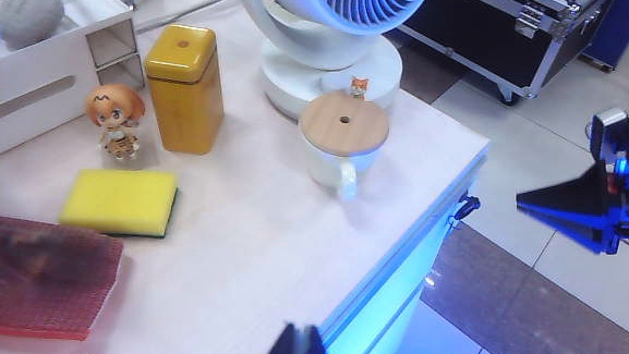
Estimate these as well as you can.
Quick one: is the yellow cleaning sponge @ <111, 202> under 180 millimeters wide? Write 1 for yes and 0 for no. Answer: 1
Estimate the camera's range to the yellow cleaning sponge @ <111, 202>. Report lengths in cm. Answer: About 51.9 centimeters.
